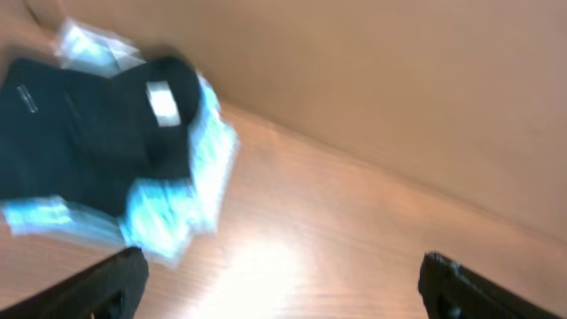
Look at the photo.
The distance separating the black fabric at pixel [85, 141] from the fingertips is 31.4 centimeters.
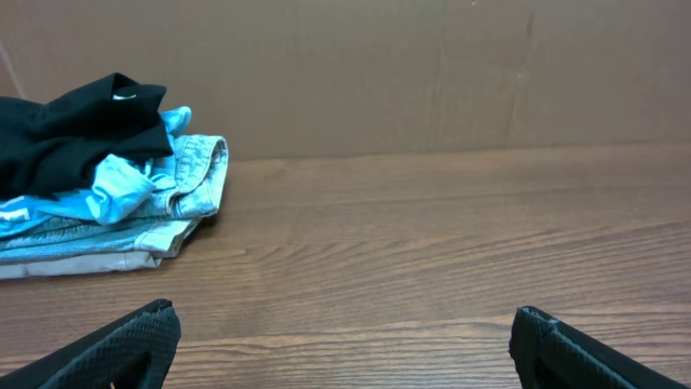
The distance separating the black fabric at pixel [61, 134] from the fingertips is 40.1 centimeters.
